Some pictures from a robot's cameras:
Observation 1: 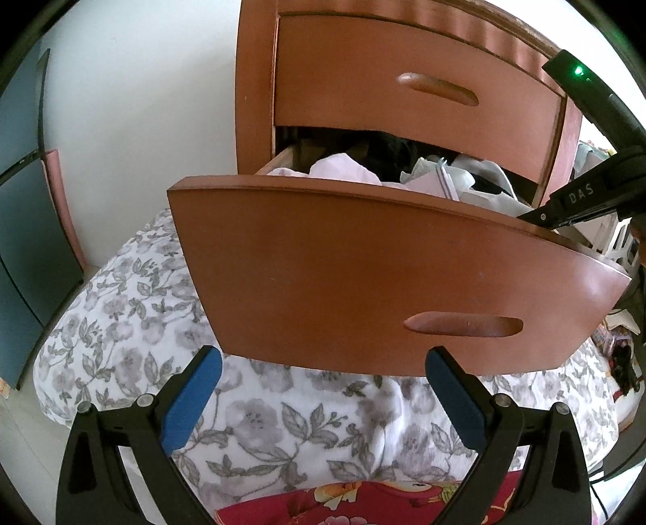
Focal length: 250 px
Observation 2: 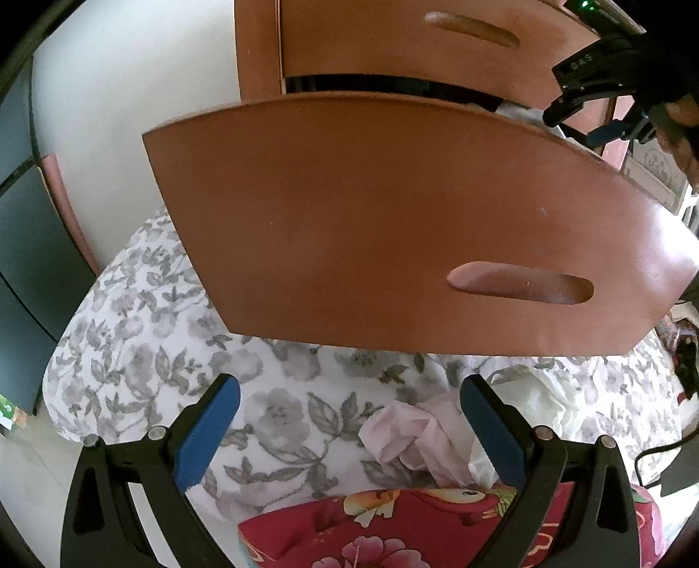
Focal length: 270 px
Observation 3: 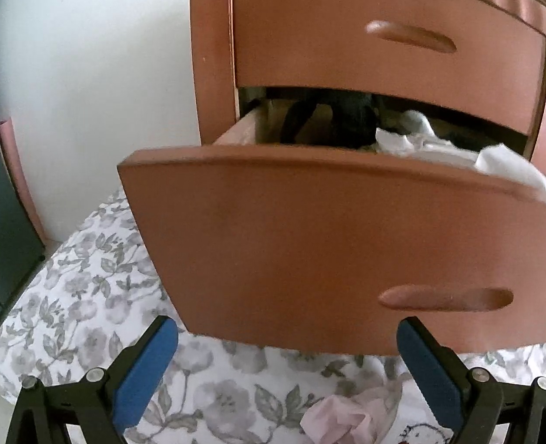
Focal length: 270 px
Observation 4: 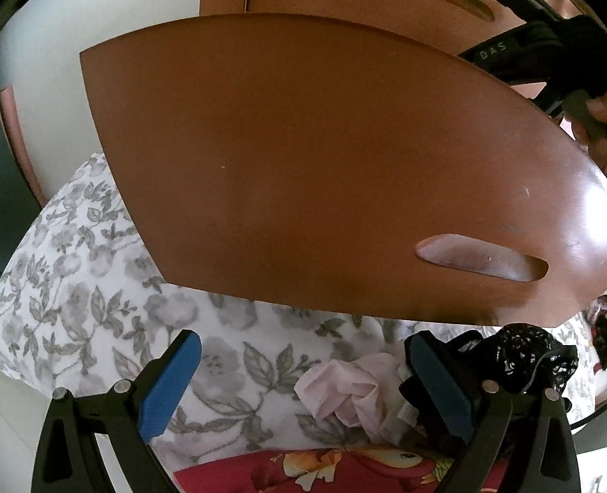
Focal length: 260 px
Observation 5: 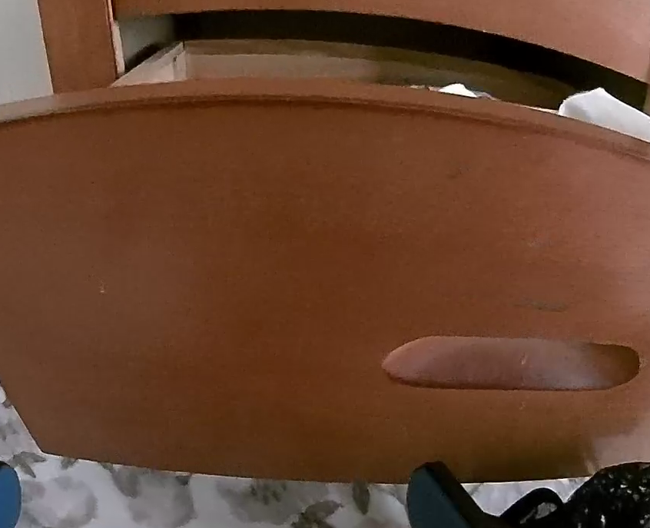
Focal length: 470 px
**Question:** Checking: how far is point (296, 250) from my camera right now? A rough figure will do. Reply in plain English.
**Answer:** The image puts point (296, 250) at a depth of 10 cm.

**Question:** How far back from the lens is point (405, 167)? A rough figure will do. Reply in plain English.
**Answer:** The camera's distance to point (405, 167) comes out to 9 cm.

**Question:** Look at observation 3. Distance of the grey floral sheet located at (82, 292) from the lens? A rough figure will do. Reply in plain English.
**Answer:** The range from the camera to the grey floral sheet located at (82, 292) is 35 cm.

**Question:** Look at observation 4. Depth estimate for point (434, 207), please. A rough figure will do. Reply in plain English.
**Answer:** The range from the camera to point (434, 207) is 8 cm.

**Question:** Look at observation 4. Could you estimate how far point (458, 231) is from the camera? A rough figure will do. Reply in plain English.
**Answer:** In camera coordinates, point (458, 231) has a depth of 8 cm.

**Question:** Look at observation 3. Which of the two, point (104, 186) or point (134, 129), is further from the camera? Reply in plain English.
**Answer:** Between point (104, 186) and point (134, 129), the object deeper in the scene is point (104, 186).

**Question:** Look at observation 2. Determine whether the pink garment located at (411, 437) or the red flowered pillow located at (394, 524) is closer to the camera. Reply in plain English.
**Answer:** Checking the pink garment located at (411, 437) against the red flowered pillow located at (394, 524), the one with less depth is the red flowered pillow.

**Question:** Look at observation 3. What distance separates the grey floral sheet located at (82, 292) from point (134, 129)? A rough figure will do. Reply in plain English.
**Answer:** The grey floral sheet located at (82, 292) and point (134, 129) sit about 57 cm from each other.

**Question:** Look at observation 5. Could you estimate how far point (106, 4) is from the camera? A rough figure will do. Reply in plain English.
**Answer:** The z-distance from the camera to point (106, 4) is 21 cm.

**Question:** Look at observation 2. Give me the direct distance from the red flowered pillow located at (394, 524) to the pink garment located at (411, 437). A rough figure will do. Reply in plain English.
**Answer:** The segment joining the red flowered pillow located at (394, 524) and the pink garment located at (411, 437) has a length of 10 cm.

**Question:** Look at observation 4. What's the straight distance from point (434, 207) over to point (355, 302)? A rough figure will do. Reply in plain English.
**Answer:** A string stretched from point (434, 207) to point (355, 302) would measure 7 cm.

